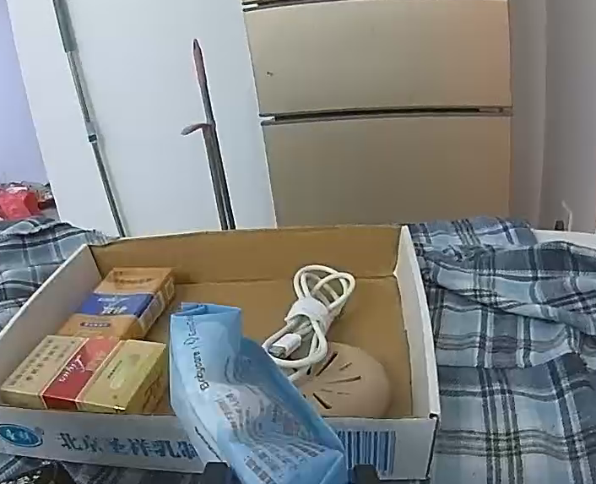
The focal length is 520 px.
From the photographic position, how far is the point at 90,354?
0.904ft

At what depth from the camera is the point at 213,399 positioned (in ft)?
0.377

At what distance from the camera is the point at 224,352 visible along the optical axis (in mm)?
132

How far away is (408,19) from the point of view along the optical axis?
0.954 m

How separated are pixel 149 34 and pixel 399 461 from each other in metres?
1.614

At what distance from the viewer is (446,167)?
1064mm

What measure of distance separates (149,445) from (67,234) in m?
0.325

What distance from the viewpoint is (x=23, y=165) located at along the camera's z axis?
3.252m

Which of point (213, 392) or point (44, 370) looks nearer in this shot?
point (213, 392)

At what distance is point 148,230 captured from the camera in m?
1.831

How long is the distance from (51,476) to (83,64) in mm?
1689

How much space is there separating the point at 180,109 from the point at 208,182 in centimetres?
26.5

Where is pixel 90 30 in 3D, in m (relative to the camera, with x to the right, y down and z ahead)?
(-0.667, -0.732, 1.536)

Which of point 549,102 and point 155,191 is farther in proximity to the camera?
point 155,191

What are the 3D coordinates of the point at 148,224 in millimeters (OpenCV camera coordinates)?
(-536, -75, 1822)

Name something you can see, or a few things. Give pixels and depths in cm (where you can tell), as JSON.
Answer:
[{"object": "shallow white cardboard tray", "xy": [201, 449]}, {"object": "soft pale-blue plastic tissue pack", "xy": [251, 424], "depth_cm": 11.1}]

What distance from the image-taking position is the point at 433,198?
1.100m

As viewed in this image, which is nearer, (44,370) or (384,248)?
(44,370)
